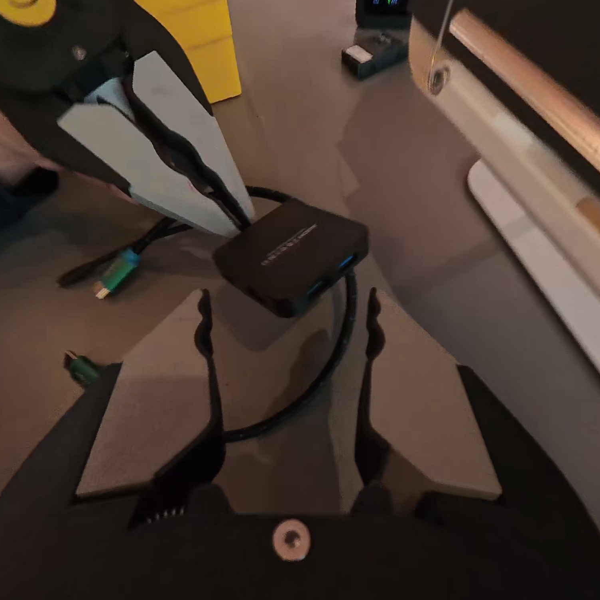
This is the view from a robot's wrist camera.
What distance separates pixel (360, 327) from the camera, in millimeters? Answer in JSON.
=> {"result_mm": 210}
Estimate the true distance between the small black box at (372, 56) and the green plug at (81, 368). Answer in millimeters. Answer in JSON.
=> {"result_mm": 369}
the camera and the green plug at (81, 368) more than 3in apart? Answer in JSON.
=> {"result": true}
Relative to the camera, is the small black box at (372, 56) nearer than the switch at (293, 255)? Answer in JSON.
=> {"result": false}
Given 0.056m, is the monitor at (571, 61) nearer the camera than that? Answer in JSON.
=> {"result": false}
